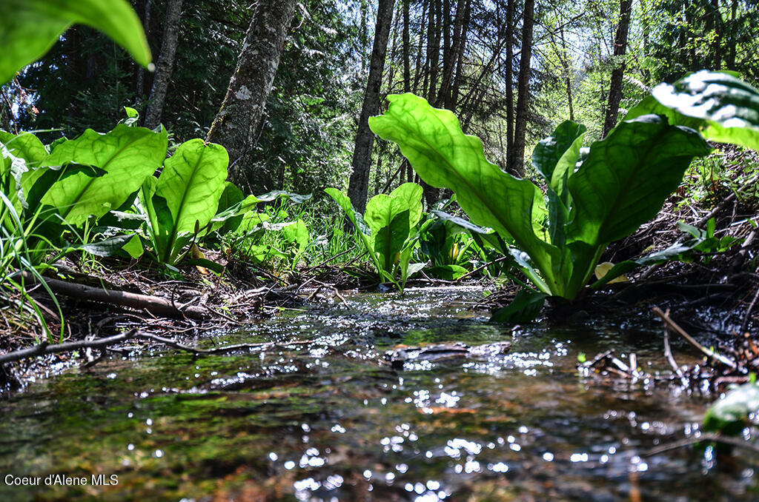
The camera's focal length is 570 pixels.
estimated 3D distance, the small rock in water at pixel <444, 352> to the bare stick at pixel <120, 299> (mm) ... 724
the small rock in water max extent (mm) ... 212
